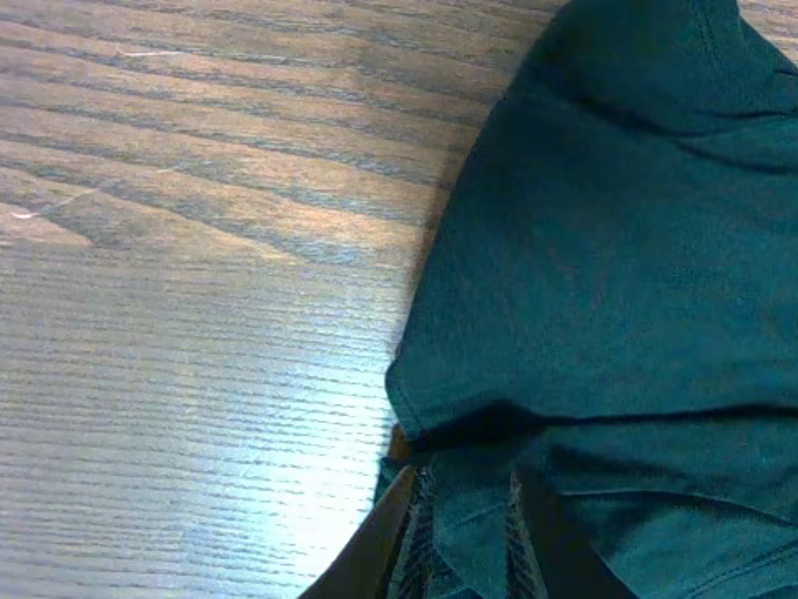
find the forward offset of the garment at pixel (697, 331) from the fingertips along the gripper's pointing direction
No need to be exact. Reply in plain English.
I'd say 10 cm.
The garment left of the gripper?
No
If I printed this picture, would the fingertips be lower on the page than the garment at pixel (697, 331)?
Yes.
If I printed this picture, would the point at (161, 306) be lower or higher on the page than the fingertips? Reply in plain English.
The point at (161, 306) is higher in the picture.
